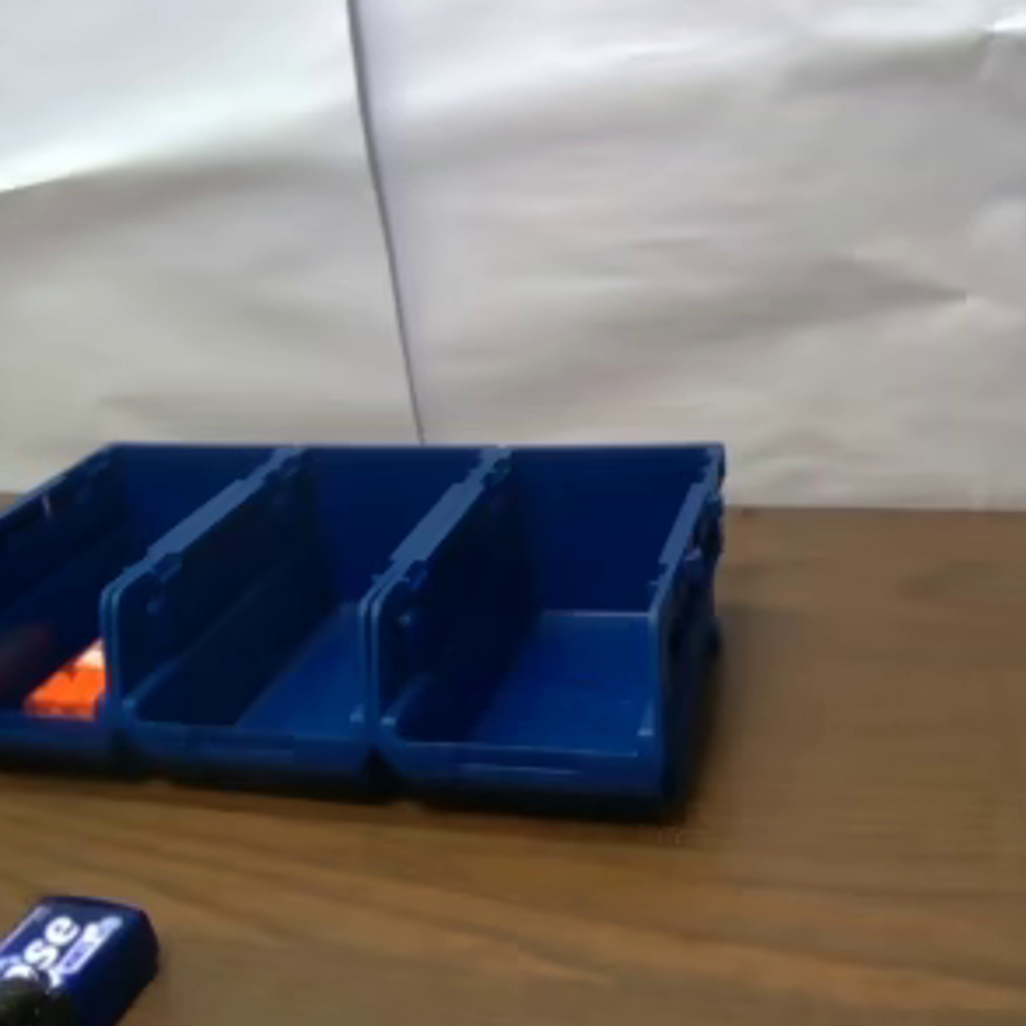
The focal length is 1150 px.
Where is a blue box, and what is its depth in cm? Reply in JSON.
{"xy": [54, 954], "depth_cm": 32.1}
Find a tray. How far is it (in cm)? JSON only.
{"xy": [558, 758], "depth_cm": 37.0}
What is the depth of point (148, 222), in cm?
60.3
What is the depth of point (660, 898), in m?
0.359
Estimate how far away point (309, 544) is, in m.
0.506
